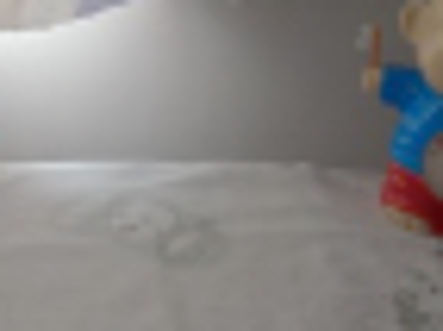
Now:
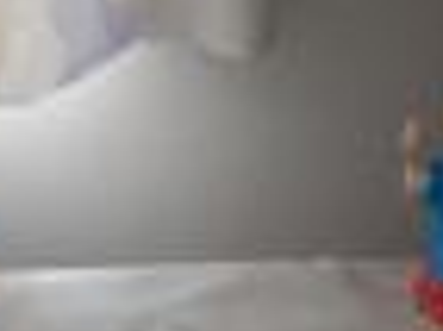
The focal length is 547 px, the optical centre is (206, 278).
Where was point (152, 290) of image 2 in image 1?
[139, 176]
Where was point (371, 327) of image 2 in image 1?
[334, 212]
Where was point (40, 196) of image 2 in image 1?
[55, 136]
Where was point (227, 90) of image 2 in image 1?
[228, 42]
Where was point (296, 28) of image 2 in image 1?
out of view
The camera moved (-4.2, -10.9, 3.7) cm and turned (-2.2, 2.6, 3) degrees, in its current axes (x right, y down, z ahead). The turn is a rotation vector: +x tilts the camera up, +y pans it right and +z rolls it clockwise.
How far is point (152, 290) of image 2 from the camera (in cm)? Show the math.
Same point in image 1: (139, 176)
Lens distortion: small
Without the rotation = (139, 176) rotated by (2.2, -2.6, -3) degrees = (107, 158)
Disparity in y = 158 - 290 = -132 px
Pixels from centre = 158 - 278 = -120 px
Depth = (focal length * move down - pixels from centre * move ahead) / disparity = (547 * (-10.9) - (-120) * 3.7) / (-132) = (-5962.3 - (-444)) / (-132) = -5518.3 / (-132) = 41.8 cm
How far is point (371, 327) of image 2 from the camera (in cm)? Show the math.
Same point in image 1: (334, 212)
Lens distortion: too large to triangulate
Depth ~ 38.8 cm
